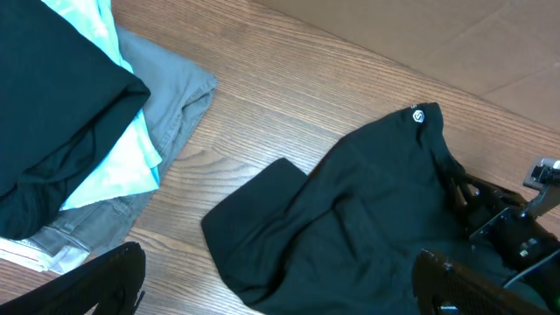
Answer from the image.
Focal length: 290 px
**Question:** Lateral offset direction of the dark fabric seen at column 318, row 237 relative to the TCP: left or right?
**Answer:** right

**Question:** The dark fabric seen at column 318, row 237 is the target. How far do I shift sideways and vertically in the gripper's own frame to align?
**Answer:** 5.0cm to the right, then 19.4cm down

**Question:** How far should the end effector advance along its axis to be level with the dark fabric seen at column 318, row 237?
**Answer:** about 22.9cm

